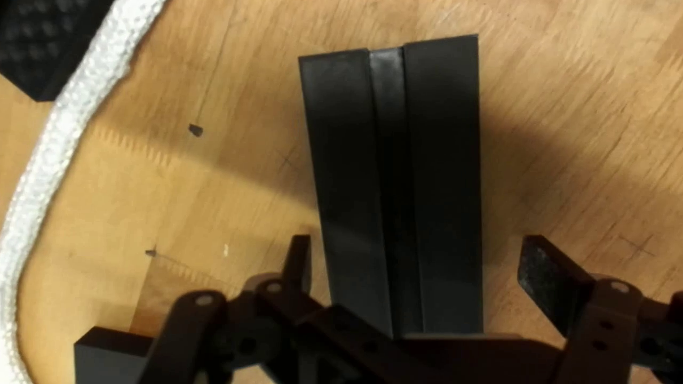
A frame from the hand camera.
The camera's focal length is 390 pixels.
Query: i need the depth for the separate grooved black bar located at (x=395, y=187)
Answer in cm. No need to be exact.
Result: 16
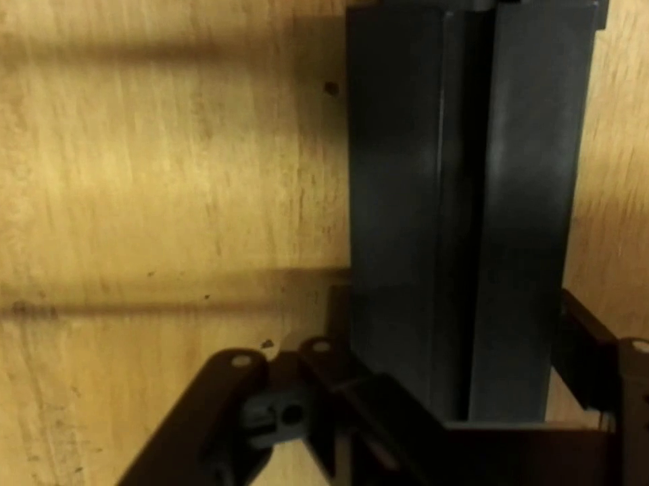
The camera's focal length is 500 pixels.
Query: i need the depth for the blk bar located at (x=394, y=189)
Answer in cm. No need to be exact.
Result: 14
